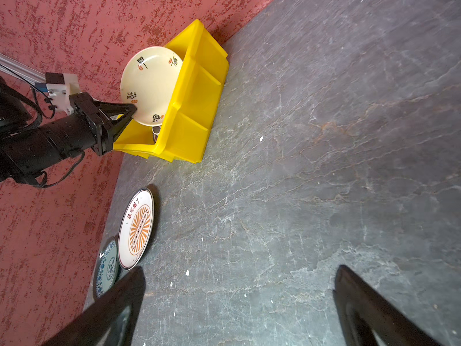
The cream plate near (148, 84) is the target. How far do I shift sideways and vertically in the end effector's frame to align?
19.0 centimetres left / 4.9 centimetres up
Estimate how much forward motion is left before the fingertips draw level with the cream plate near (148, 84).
40.5 centimetres
